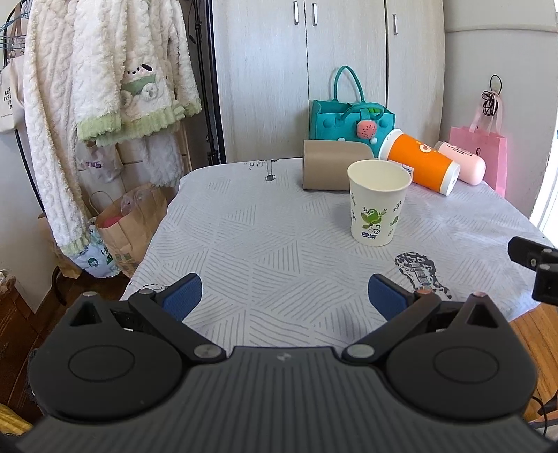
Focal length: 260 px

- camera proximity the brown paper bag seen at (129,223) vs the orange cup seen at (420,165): The orange cup.
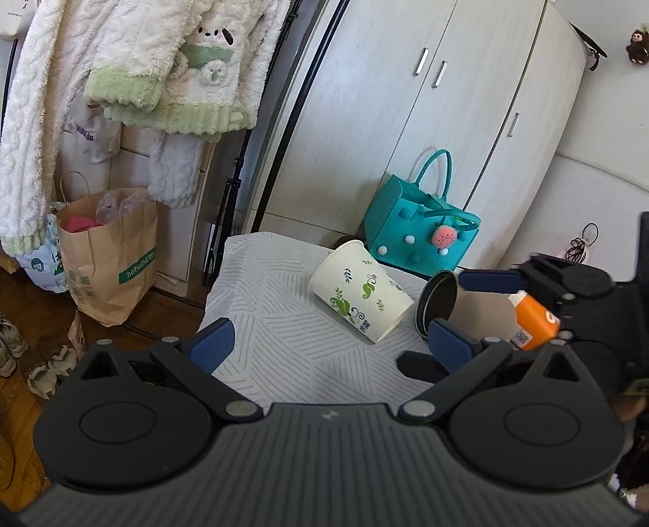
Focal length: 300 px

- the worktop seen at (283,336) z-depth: 232 mm.
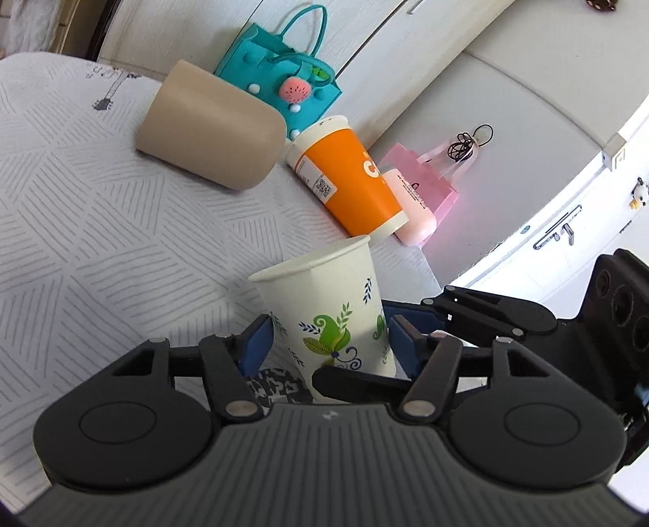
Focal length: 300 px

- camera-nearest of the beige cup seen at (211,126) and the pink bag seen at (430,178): The beige cup.
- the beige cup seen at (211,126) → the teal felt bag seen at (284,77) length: 536 mm.
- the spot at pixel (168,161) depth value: 195 mm.
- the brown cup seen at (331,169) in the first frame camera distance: 357 mm.
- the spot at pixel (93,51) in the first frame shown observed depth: 365 mm.
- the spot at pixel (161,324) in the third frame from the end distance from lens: 69 mm.
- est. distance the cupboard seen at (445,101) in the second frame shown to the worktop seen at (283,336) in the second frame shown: 870 mm.
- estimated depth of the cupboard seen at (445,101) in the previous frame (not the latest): 798 mm.
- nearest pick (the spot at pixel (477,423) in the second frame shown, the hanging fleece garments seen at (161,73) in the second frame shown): The spot at pixel (477,423) in the second frame shown.
